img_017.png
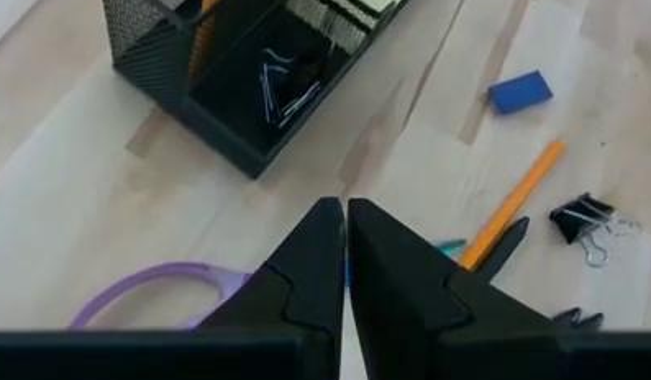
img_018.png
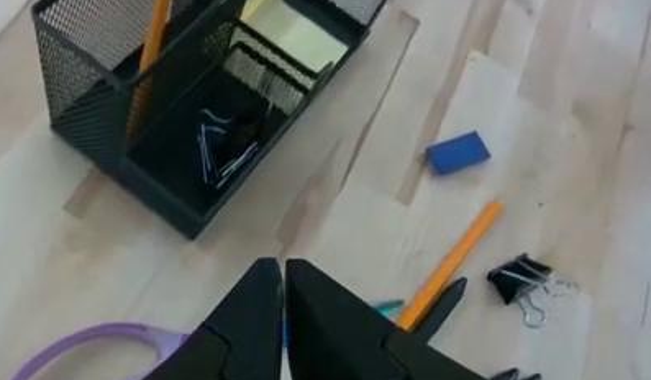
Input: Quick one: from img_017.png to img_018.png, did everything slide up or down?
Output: down
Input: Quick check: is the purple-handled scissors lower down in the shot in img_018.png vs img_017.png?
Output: yes
